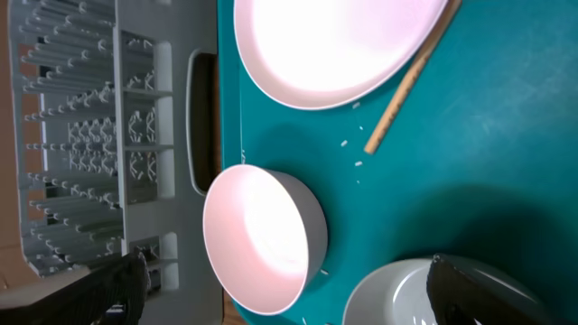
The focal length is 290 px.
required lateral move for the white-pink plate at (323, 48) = right
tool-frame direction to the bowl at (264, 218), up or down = down
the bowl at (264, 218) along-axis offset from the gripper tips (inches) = 6.4
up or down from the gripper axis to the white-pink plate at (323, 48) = up
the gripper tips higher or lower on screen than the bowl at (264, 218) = lower
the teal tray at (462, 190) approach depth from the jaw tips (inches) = 3.4
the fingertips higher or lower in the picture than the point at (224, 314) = higher
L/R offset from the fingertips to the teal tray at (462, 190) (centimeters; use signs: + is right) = 10.8
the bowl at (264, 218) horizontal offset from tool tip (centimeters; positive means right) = -2.3
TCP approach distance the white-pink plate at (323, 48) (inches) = 7.1
